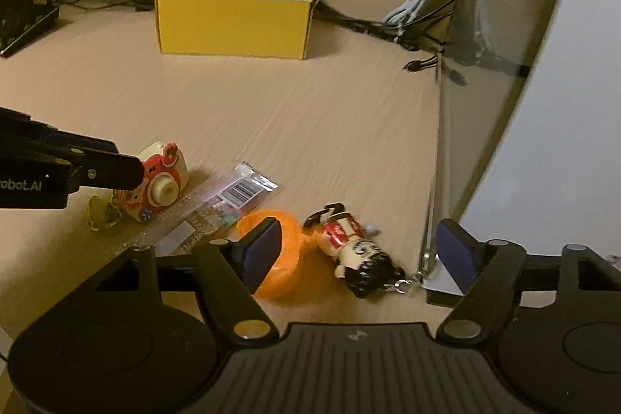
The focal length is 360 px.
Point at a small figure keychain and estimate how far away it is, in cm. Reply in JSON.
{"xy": [367, 269], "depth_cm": 17.1}
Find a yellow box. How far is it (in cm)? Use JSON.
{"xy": [194, 12], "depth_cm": 32.4}
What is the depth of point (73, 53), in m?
0.31
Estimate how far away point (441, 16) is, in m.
0.49
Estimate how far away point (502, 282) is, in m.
0.07
